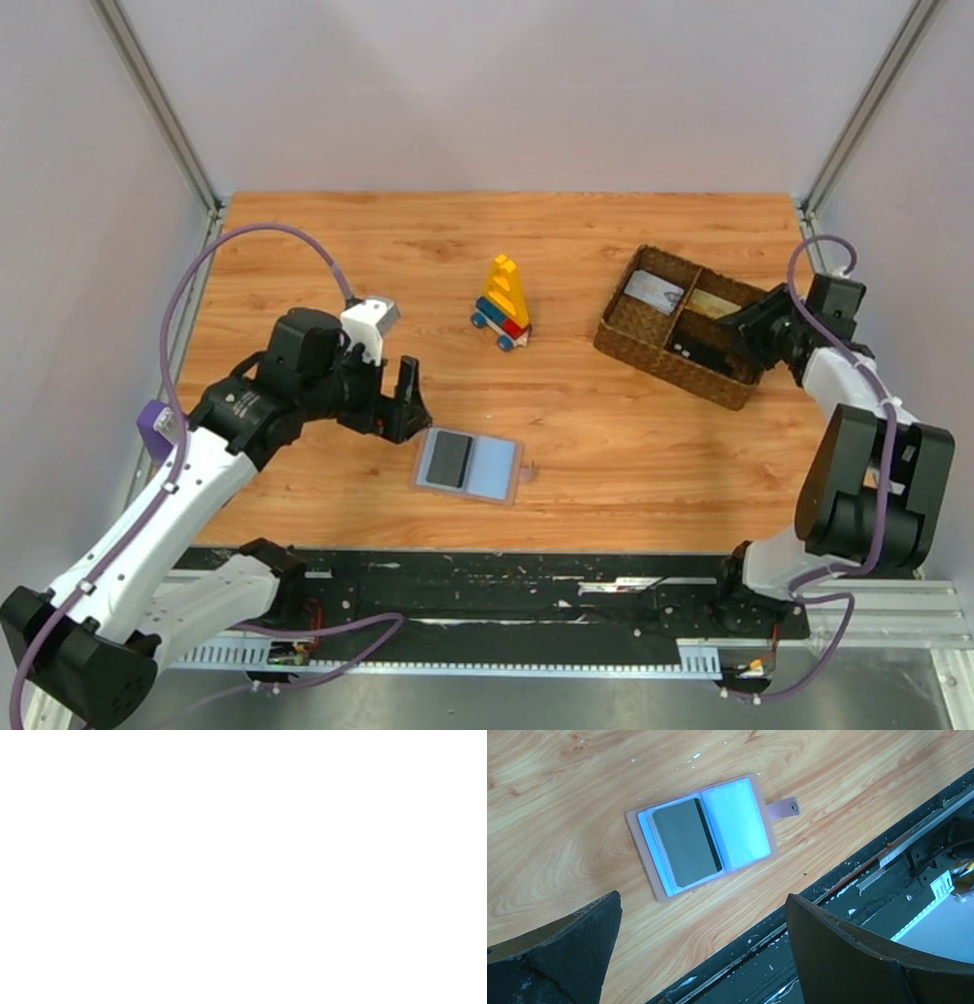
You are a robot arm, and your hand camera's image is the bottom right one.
**Question:** Check: the matte grey card at pixel (686,842) lies to the left of the end effector?
A. Yes B. No
**Answer:** A. Yes

**Question:** what is distance of the matte grey card at pixel (686,842) to the camera
A. 5.8 inches B. 2.7 inches C. 12.4 inches D. 26.5 inches
**Answer:** C. 12.4 inches

